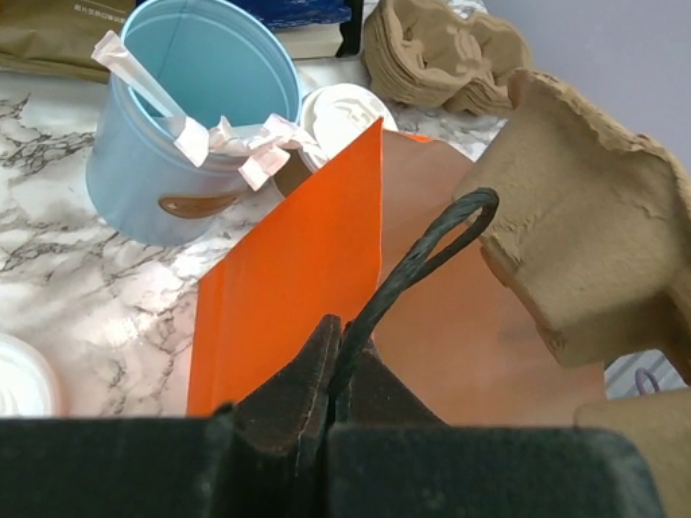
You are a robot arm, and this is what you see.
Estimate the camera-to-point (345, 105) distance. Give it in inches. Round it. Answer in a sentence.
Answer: I'd say 16 inches.
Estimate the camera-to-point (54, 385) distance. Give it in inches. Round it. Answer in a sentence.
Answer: I'd say 12 inches.
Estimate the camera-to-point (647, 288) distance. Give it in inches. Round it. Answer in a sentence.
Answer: I'd say 5 inches.
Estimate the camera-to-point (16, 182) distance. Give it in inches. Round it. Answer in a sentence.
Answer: I'd say 15 inches.
